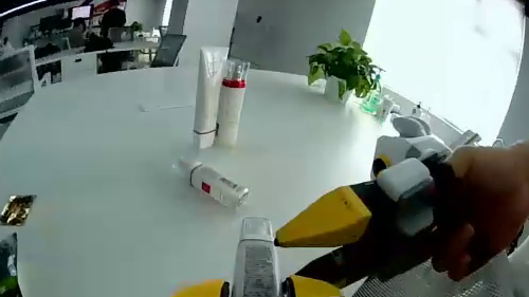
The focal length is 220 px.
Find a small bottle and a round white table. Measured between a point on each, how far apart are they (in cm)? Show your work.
Small bottle: pixel (216, 183), depth ~ 29.1 cm
Round white table: pixel (96, 167), depth ~ 29.7 cm
Gap in the image plane ~ 21.2 cm
Depth gap = 29.7 - 29.1 = 0.6 cm
Straight-line distance = sqrt(gap in the image plane**2 + depth gap**2) = sqrt(21.2**2 + 0.6**2) = 21.2 cm
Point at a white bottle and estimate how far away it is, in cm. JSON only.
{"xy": [255, 274], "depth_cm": 10.1}
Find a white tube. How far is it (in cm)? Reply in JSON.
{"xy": [207, 94], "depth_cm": 33.9}
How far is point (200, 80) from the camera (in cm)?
32.6
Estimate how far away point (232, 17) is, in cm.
242.5
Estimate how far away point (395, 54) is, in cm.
177.7
